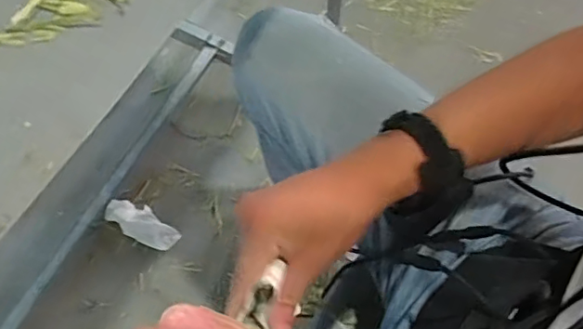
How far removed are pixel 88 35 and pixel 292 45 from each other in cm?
28.7

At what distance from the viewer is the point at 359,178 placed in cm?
39.0

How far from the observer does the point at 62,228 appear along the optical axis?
115.4cm

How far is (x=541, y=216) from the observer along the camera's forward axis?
1.744 feet

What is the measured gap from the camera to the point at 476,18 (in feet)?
4.565

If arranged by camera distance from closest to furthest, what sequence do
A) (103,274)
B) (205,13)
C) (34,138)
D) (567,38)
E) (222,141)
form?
1. (34,138)
2. (567,38)
3. (103,274)
4. (222,141)
5. (205,13)

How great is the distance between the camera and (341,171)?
1.302 feet

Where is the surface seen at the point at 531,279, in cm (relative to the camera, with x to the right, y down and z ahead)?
(18.3, 8.7, 43.3)

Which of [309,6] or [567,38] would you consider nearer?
[567,38]

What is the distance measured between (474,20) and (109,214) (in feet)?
3.174

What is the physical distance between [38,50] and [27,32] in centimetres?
1.6

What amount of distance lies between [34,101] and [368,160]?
0.216 meters

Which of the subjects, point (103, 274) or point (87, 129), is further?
point (103, 274)

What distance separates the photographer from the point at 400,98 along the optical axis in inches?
22.54

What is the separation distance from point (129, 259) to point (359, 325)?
0.623 metres

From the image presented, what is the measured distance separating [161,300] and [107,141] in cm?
36.2

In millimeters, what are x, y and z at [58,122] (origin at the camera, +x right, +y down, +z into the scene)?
(-124, -23, 302)

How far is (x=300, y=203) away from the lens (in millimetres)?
367

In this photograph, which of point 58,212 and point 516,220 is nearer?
point 516,220

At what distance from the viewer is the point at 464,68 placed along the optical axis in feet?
4.415

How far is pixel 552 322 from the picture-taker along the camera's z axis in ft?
1.139

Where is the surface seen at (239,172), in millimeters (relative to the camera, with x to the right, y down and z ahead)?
(-112, 17, 1209)

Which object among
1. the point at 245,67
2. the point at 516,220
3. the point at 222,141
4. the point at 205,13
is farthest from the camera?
the point at 205,13
